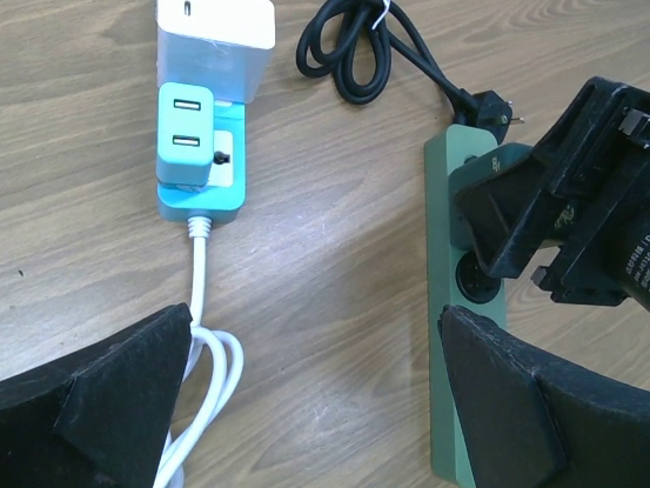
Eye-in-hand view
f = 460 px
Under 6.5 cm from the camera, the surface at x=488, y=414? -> No
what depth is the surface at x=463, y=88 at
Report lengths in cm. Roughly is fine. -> Roughly 35 cm
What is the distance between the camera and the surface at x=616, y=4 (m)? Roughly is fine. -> Roughly 0.47 m
